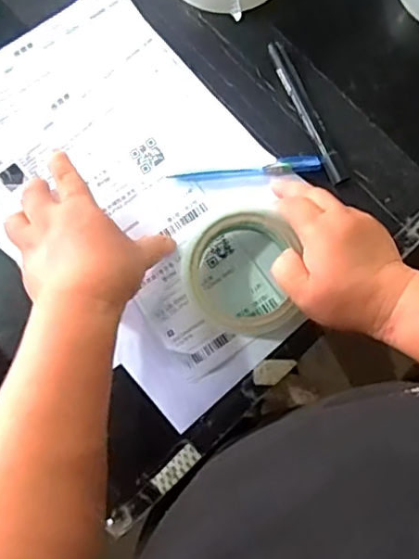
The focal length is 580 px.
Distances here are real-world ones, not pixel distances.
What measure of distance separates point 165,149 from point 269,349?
0.197 metres

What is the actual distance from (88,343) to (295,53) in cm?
31.2

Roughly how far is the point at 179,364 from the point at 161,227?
117 millimetres

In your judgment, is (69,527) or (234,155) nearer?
(69,527)

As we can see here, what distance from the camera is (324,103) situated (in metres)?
0.494

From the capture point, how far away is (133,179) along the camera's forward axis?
50.8 cm

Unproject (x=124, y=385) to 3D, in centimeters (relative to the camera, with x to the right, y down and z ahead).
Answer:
(-6.9, 8.7, 49.4)

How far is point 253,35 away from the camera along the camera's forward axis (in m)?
0.518

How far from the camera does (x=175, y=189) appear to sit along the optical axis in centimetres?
50.5

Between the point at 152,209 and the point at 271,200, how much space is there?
103mm

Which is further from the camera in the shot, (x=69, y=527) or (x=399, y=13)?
(x=399, y=13)

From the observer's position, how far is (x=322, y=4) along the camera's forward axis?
51.7cm

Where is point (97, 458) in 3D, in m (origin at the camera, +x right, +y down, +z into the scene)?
(-0.066, 0.107, 0.363)

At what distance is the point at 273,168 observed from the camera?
49.4cm

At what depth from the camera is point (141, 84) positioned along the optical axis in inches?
20.35

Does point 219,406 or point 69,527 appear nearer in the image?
point 69,527

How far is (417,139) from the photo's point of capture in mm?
498

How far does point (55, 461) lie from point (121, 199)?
0.243 meters

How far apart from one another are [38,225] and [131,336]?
121 millimetres

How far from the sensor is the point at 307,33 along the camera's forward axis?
513mm

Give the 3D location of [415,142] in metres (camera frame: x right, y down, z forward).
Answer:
(0.186, -0.124, 0.497)
